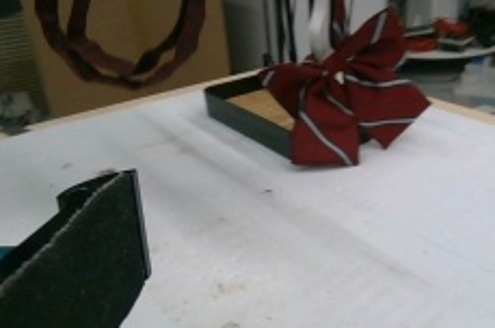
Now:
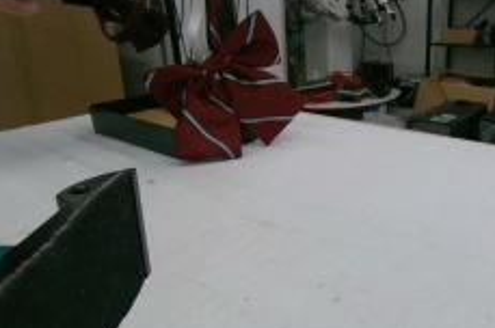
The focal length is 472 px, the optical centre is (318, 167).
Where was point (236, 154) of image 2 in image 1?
[354, 161]
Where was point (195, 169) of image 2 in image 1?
[312, 177]
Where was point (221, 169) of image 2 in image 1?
[339, 180]
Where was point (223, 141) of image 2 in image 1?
[341, 147]
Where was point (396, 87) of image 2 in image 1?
out of view
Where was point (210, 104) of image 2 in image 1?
[329, 106]
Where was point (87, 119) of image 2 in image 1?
[200, 98]
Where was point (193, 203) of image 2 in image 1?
[313, 228]
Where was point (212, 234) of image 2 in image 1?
[336, 276]
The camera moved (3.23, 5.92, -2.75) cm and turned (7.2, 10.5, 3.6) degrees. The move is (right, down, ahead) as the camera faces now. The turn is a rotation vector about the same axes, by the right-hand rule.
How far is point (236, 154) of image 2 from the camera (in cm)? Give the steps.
Match in image 1: (354, 161)
Lens distortion: small
Corrected for the turn = (354, 161) rotated by (-7.2, -10.5, -3.6) degrees = (269, 221)
Shift in y = 221 - 154 = 67 px
Pixels from centre = 221 - 167 = 54 px
Depth = (focal length × move down - pixels from centre × move ahead) / shift = (472 × 5.92 - 54 × (-2.75)) / 67 = (2794.24 - (-148.5)) / 67 = 2942.74 / 67 = 43.9 cm
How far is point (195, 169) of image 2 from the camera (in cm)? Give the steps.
Match in image 1: (312, 177)
Lens distortion: small
Corrected for the turn = (312, 177) rotated by (-7.2, -10.5, -3.6) degrees = (226, 241)
Shift in y = 241 - 169 = 72 px
Pixels from centre = 241 - 167 = 74 px
Depth = (focal length × move down - pixels from centre × move ahead) / shift = (472 × 5.92 - 74 × (-2.75)) / 72 = (2794.24 - (-203.5)) / 72 = 2997.74 / 72 = 41.6 cm
